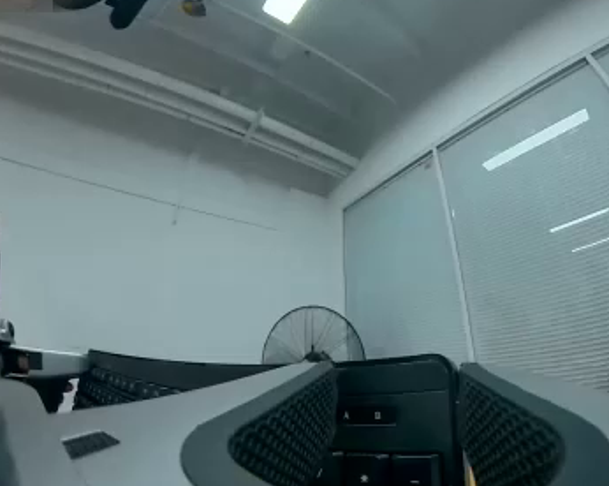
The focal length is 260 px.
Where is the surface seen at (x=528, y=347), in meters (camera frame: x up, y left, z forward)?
(-0.436, -0.825, 0.742)

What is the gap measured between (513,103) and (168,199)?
2069 millimetres

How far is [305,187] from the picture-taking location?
220.1cm

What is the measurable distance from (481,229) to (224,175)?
172.6cm

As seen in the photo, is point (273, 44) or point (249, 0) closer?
point (249, 0)

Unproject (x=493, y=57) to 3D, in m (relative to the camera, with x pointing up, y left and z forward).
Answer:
(1.007, -0.910, 0.962)

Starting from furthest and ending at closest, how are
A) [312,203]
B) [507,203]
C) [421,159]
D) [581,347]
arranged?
1. [312,203]
2. [421,159]
3. [507,203]
4. [581,347]

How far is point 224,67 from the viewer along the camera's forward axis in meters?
1.84

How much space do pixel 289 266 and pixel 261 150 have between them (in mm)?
951

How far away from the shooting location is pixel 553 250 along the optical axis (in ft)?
2.27

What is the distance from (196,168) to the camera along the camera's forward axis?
1.90 metres

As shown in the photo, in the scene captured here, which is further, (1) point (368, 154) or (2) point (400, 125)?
(1) point (368, 154)

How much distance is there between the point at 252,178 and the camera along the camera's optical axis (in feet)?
6.72

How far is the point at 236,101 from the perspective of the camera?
190.2 cm

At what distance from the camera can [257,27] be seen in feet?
6.00

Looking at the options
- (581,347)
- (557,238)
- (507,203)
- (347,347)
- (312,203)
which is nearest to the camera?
(581,347)

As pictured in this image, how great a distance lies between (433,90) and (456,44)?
13.58 inches

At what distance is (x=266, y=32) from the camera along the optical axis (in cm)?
186.3

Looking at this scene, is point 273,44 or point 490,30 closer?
point 490,30

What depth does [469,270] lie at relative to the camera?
105.2 centimetres

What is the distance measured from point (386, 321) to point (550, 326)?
0.96 m

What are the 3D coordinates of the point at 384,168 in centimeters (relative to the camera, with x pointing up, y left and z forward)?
(52.1, -52.9, 173.3)

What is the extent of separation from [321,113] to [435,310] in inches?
62.67
